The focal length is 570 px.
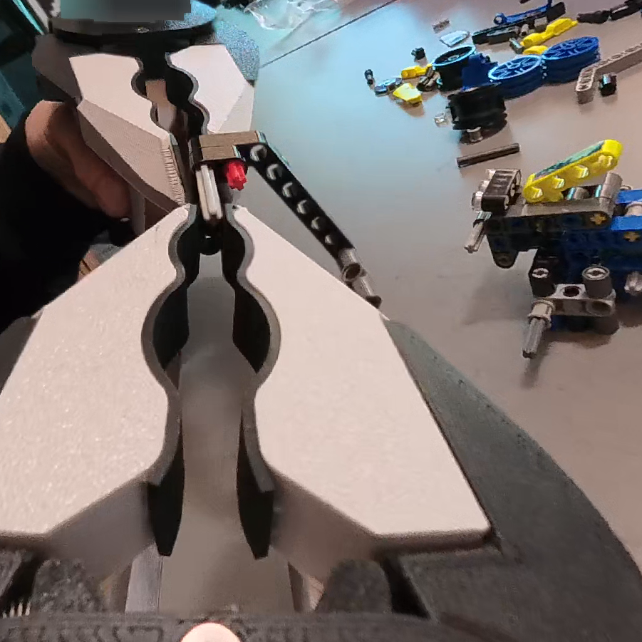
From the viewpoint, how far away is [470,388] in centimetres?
8.9

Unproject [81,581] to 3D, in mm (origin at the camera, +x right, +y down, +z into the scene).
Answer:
(-25, 26, 58)

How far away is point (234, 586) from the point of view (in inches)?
7.39

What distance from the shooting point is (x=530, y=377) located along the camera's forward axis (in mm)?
214

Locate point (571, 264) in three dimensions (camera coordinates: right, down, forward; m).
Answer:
(0.085, -0.022, 0.223)

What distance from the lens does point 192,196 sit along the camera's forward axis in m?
0.159

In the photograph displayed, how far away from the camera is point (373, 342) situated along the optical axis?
9.4 cm

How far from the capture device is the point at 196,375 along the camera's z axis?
277 mm

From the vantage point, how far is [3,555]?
59 mm

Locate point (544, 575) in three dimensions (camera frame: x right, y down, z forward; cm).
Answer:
(2.2, 2.6, 6.9)

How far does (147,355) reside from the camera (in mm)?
85

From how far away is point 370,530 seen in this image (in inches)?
2.70
